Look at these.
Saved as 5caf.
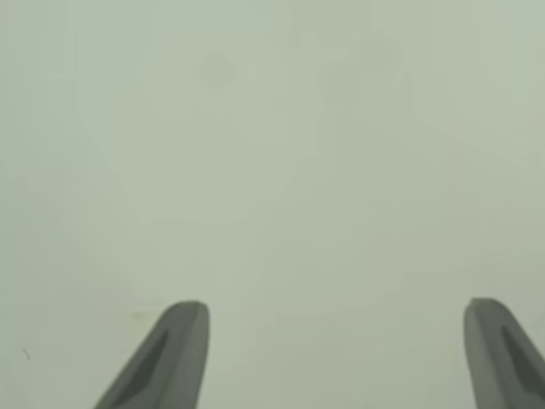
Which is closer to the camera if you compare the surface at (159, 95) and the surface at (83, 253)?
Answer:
the surface at (159, 95)
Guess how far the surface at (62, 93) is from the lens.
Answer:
45.5 centimeters
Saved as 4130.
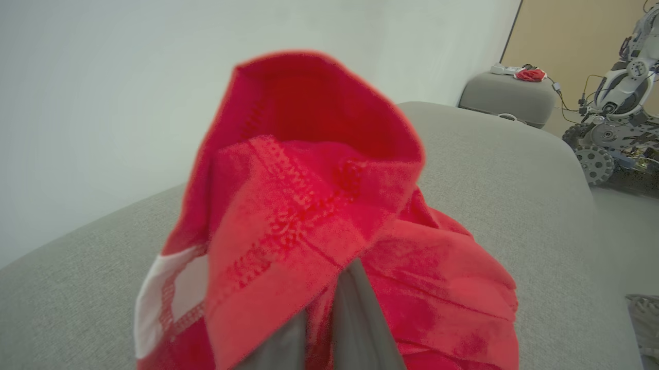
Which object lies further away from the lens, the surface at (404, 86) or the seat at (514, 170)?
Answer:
the surface at (404, 86)
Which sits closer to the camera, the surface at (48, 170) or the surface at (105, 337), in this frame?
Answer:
the surface at (105, 337)
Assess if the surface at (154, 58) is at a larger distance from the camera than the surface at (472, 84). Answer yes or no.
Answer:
no
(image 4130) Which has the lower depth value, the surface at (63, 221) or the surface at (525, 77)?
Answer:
the surface at (63, 221)
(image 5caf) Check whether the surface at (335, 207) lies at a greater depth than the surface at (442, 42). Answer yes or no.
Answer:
yes
